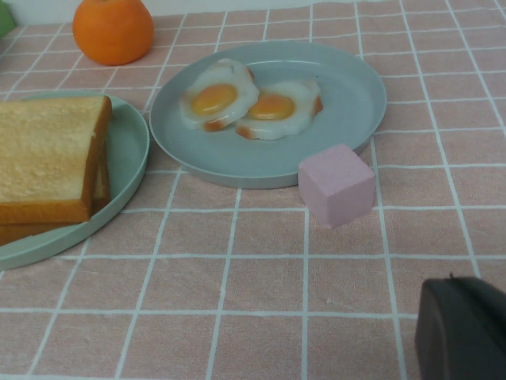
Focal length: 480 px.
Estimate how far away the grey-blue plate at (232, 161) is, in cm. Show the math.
Real size ≈ 18.3 cm
Edge pixels: (150, 115), (383, 115)
Size in the image = 383 − 150 = 233 px
Depth = focal length × real size ÷ size in the image = 480 × 18.3 ÷ 233 = 37.7 cm
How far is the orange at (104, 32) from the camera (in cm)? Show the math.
Real size ≈ 7.6 cm
Edge pixels: (73, 32), (153, 32)
Size in the image = 153 − 73 = 80 px
Depth = focal length × real size ÷ size in the image = 480 × 7.6 ÷ 80 = 45.6 cm
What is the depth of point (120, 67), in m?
0.485
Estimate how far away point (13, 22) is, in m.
0.578
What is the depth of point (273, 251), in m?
0.296
